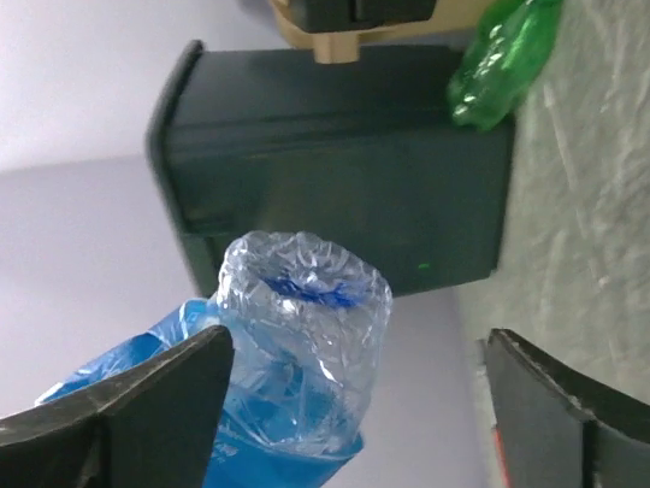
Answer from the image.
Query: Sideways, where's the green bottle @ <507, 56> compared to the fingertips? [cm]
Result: 10.8 cm to the right.
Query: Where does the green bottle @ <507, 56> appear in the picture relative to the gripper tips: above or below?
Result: Above.
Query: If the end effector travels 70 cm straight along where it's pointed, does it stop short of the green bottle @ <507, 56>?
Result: No.
